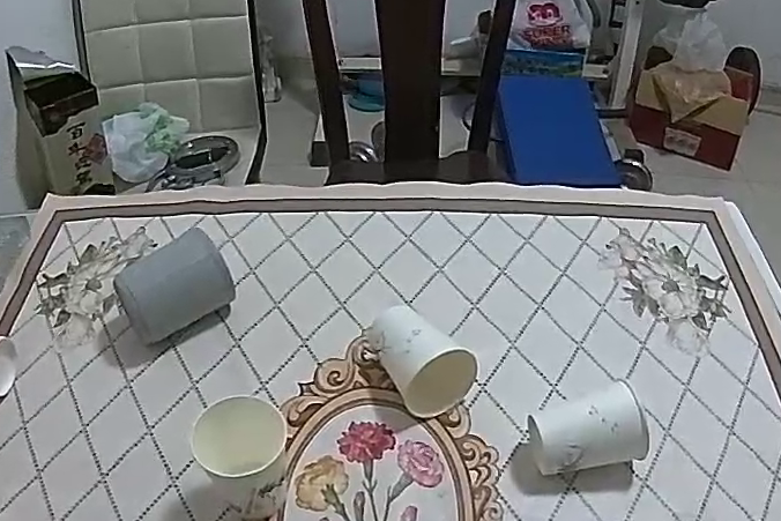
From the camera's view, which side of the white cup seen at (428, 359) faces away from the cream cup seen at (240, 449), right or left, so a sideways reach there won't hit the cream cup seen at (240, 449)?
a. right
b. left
a
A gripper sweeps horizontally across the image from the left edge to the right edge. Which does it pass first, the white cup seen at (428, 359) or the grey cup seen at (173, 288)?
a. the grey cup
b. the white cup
a
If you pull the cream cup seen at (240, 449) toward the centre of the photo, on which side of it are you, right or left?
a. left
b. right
b
